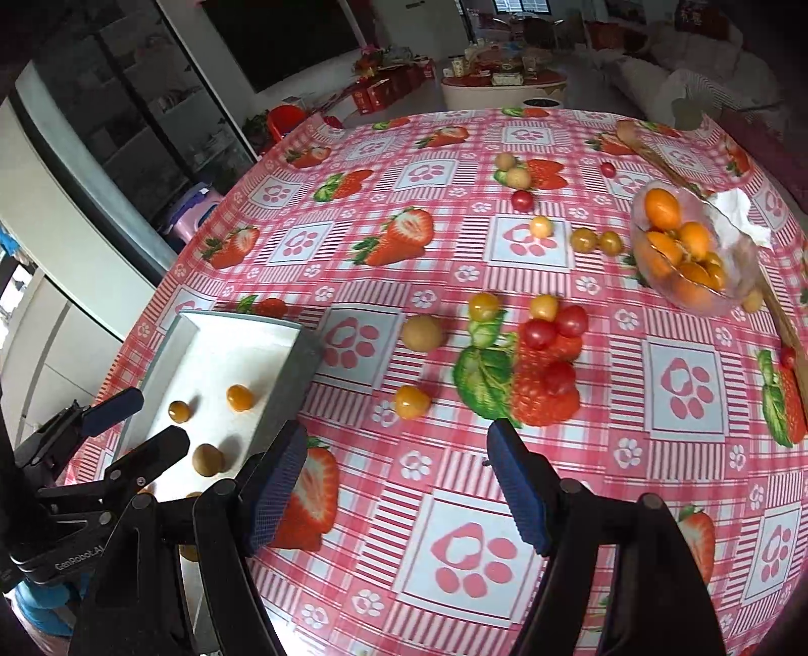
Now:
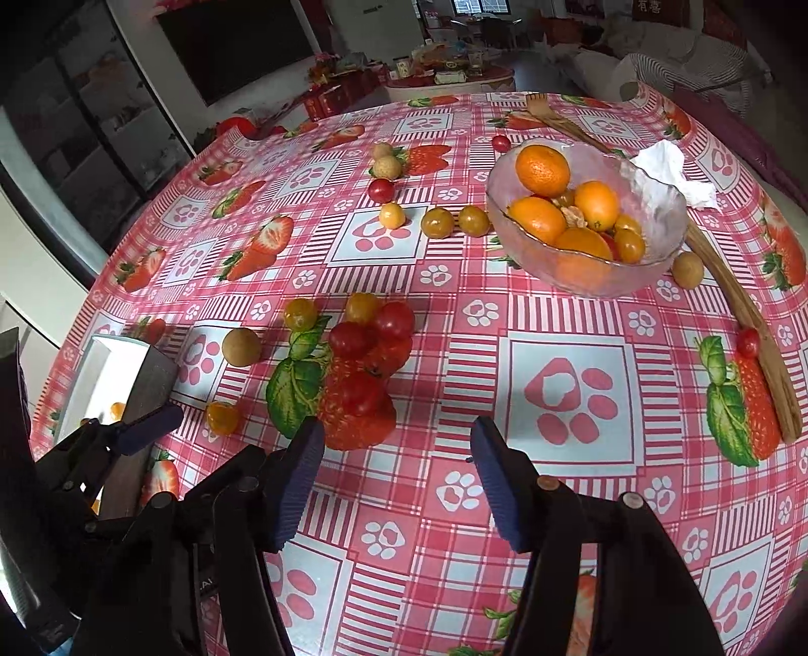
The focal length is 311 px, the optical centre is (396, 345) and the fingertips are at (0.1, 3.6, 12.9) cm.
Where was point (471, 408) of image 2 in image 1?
[630, 392]
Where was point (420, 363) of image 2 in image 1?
[591, 356]
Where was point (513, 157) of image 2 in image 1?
[643, 195]
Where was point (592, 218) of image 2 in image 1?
[692, 252]
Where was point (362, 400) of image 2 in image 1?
[561, 384]
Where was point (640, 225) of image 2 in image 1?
[722, 261]
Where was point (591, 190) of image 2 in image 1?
[693, 230]
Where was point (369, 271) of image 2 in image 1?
[531, 274]
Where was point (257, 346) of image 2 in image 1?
[439, 333]
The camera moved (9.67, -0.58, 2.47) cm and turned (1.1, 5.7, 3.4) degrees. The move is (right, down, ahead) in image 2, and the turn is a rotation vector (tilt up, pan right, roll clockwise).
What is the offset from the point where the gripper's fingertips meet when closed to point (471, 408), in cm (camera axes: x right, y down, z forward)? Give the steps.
In image 1: (630, 392)
Lens distortion: too large to triangulate
Depth by eye: about 14.0 cm
Right of the camera: about 3.5 cm
Down from the camera: about 3.0 cm
From the fingertips = (right, down, depth) - fingertips = (3.5, 3.0, 14.0) - (0.1, 3.6, 12.9) = (3.4, -0.6, 1.1) cm
Would closing now pinch that exact spot? maybe
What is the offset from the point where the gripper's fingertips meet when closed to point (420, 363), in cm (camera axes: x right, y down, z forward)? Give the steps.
In image 1: (591, 356)
Lens distortion: too large to triangulate
Depth by eye: about 16.0 cm
Right of the camera = (x - centre x) * depth / focal length = (420 - 396) * 16.0 / 311 = 1.2 cm
Down from the camera = (y - centre y) * depth / focal length = (363 - 345) * 16.0 / 311 = 0.9 cm
From the fingertips = (right, down, depth) - fingertips = (1.2, 0.9, 16.0) - (0.1, 3.6, 12.9) = (1.1, -2.7, 3.1) cm
Would closing now pinch that exact spot? no
